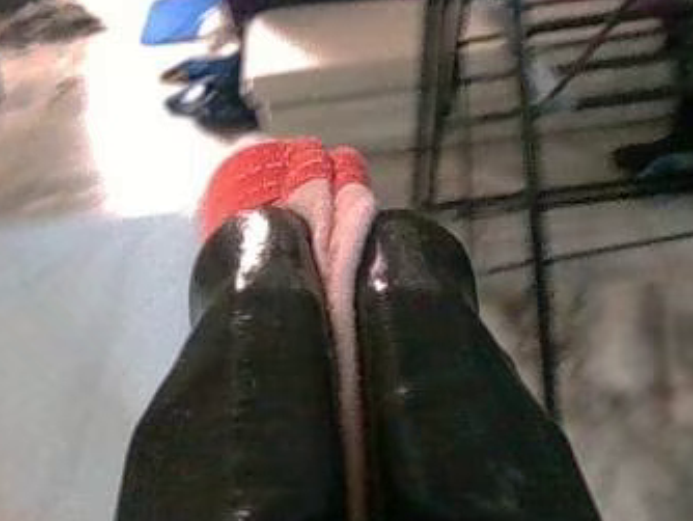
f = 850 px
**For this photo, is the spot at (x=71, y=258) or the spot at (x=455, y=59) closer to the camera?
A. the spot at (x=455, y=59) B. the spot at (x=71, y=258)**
B

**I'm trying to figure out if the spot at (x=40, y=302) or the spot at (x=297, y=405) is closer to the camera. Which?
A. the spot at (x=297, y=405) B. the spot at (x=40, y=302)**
A

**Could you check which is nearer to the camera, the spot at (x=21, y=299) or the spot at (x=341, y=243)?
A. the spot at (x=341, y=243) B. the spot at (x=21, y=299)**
A

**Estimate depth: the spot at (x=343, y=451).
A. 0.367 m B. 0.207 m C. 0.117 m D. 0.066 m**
D

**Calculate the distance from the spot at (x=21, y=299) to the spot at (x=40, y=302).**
0.008 m

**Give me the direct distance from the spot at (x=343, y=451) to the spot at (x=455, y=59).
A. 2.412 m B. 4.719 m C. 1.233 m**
C

